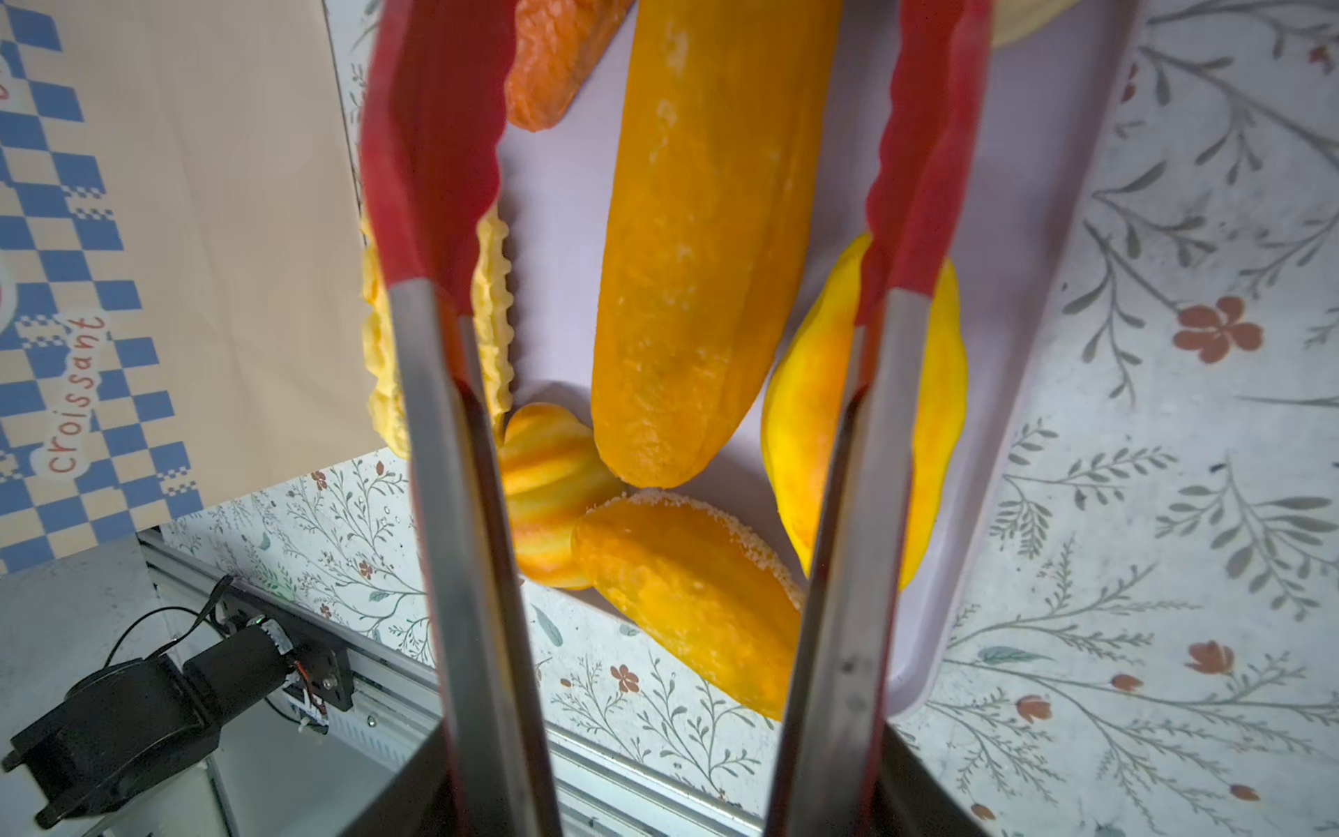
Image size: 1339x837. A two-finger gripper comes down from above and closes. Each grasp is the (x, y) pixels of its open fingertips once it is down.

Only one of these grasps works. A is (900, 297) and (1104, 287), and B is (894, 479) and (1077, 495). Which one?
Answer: B

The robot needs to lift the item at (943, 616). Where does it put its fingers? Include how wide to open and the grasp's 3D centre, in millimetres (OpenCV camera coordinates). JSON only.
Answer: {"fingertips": [[931, 487], [1024, 515]], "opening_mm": 30, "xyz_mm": [114, 32, 171]}

